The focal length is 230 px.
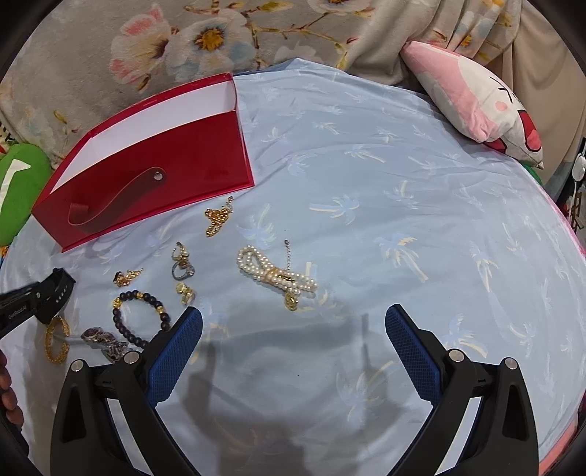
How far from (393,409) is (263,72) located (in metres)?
0.634

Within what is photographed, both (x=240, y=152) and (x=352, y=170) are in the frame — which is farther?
(x=352, y=170)

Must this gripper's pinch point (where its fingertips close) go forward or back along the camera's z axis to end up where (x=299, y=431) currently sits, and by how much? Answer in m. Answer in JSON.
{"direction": "back", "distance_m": 0.019}

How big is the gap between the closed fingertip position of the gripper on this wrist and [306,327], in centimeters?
3.4

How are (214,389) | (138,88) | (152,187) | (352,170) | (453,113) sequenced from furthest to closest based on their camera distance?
(138,88)
(453,113)
(352,170)
(152,187)
(214,389)

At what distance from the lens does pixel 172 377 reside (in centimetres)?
7.2

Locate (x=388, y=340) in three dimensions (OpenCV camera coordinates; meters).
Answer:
(0.068, 0.068, 0.144)

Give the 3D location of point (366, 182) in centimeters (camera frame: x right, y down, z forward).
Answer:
(8.2, -7.3, 24.5)

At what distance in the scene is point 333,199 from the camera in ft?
0.754

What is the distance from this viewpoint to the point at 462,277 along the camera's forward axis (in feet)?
0.552

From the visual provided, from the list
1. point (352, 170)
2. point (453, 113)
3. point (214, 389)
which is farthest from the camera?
point (453, 113)

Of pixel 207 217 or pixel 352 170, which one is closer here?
pixel 207 217

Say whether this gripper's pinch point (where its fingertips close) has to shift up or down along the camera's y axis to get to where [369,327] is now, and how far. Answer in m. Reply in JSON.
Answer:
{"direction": "down", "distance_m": 0.023}

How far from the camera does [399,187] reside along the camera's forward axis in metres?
0.240

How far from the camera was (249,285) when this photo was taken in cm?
17.7

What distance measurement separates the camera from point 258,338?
15.1 cm

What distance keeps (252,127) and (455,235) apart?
339 mm

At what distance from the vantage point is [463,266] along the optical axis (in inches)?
6.86

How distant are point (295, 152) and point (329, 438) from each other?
30.6cm

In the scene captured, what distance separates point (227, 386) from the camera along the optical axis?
13.0 centimetres

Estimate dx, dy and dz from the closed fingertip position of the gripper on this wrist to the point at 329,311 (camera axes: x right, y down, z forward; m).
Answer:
(0.024, 0.011, 0.031)

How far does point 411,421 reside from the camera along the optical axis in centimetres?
10.5

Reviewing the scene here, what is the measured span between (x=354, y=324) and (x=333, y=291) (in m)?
0.031

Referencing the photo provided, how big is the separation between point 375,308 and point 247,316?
9.6 centimetres

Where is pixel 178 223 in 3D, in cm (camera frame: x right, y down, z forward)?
(-12.5, -2.4, 22.0)

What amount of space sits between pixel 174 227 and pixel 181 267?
0.055 m
